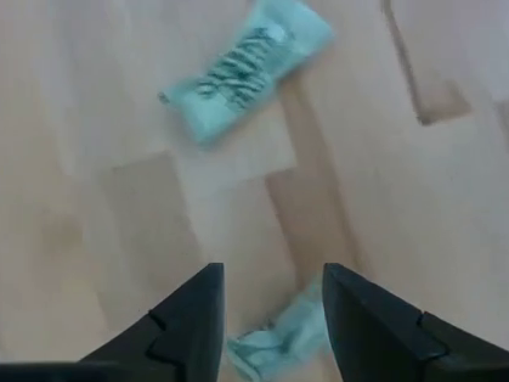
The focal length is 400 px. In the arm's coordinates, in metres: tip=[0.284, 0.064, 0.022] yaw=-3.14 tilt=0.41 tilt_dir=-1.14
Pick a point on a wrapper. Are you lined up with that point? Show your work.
Wrapper: at (277, 347)
Going straight down, the gripper lands at: (290, 269)
Error right in the picture ≈ -0.004 m
Error up in the picture ≈ -0.028 m
Picture right, in the arm's axes = (cos(yaw), sin(yaw)) = (cos(-3.14), sin(-3.14)) = (-1.000, -0.002)
Picture up, in the arm's axes = (-sin(yaw), cos(yaw)) = (0.002, -1.000)
Move = error right × picture right + error up × picture up = -0.004 × (-1.000, -0.002) + (-0.028) × (0.002, -1.000) = (0.004, 0.028) m
New position = tip + move = (0.284, 0.064) + (0.004, 0.028) = (0.288, 0.092) m
Length of the move = √(0.004² + 0.028²) = 0.028 m
Lined up (within 0.02 m)? 0.028 ≥ 0.02, so no
